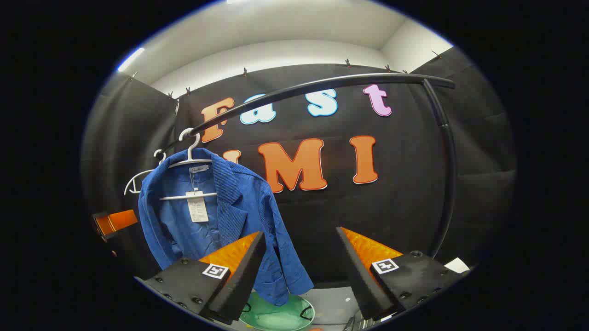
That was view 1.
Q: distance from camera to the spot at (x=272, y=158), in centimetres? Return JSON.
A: {"result_cm": 85.6}
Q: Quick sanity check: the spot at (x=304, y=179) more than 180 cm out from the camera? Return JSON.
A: {"result": false}
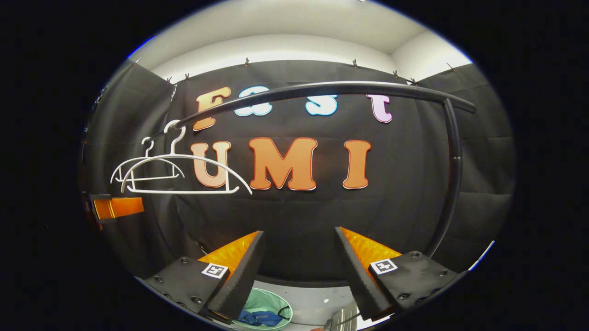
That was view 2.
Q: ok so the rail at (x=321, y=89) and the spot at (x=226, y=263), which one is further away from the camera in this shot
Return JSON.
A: {"result": "rail at (x=321, y=89)"}
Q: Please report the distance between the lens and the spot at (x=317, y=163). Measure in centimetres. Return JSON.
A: {"result_cm": 81.5}
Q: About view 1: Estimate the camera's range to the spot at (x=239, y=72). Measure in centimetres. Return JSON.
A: {"result_cm": 88.5}
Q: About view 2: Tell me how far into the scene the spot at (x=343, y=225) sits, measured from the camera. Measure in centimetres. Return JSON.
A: {"result_cm": 83.7}
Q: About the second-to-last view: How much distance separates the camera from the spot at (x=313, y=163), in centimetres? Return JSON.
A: {"result_cm": 84.3}
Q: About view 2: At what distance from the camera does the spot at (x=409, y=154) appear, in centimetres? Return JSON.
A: {"result_cm": 81.0}
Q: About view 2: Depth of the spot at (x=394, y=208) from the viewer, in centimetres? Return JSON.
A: {"result_cm": 82.3}
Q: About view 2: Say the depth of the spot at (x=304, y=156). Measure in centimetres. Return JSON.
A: {"result_cm": 81.1}
